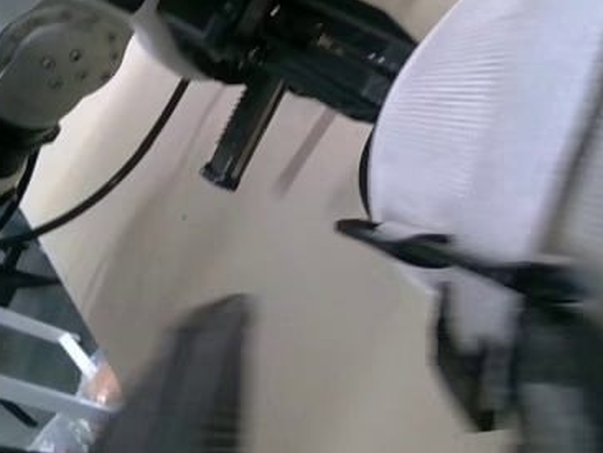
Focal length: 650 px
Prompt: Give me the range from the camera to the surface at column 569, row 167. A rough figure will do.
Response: 88 mm

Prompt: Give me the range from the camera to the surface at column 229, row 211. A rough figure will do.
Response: 280 mm

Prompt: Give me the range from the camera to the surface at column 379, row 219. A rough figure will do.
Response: 142 mm

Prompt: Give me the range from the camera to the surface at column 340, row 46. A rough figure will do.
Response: 196 mm

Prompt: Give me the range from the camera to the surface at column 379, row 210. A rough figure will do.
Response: 143 mm

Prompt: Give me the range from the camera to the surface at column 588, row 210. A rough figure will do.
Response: 87 mm

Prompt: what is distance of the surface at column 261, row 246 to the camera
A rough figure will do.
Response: 248 mm

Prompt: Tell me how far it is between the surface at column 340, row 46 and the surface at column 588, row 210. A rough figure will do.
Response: 123 mm

